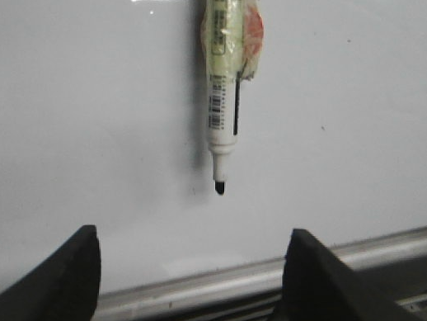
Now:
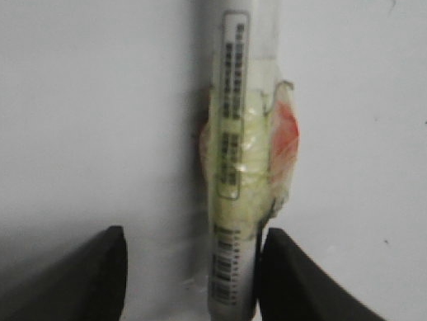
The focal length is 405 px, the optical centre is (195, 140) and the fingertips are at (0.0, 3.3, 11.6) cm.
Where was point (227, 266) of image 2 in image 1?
[218, 102]
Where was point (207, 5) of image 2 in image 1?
out of view
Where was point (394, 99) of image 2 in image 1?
[327, 21]
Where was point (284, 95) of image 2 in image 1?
[253, 0]
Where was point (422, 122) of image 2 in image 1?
[345, 40]
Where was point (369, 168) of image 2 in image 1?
[311, 68]
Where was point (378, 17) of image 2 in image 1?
out of view
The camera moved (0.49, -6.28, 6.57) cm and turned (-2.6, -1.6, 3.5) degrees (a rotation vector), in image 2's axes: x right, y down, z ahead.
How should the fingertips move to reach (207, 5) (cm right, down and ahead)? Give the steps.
Same point in image 1: out of view, so can't triangulate
Depth: about 10.5 cm
Right of the camera = (x - centre x) * depth / focal length = (207 - 195) * 10.5 / 405 = 0.3 cm
Down from the camera = (y - centre y) * depth / focal length = (5 - 140) * 10.5 / 405 = -3.5 cm
From the fingertips = (right, down, depth) - fingertips = (0.3, -3.5, 10.5) - (0.0, 3.3, 11.6) = (0.3, -6.8, -1.1) cm
If I closed now, would that point be between the fingertips? no
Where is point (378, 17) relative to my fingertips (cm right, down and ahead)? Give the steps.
Same point in image 1: out of view, so can't triangulate
Depth: about 11.8 cm
Right of the camera = (x - centre x) * depth / focal length = (378 - 195) * 11.8 / 405 = 5.3 cm
Down from the camera = (y - centre y) * depth / focal length = (17 - 140) * 11.8 / 405 = -3.6 cm
From the fingertips = (right, down, depth) - fingertips = (5.3, -3.6, 11.8) - (0.0, 3.3, 11.6) = (5.3, -6.9, 0.2) cm
If I closed now, would that point be between the fingertips? no
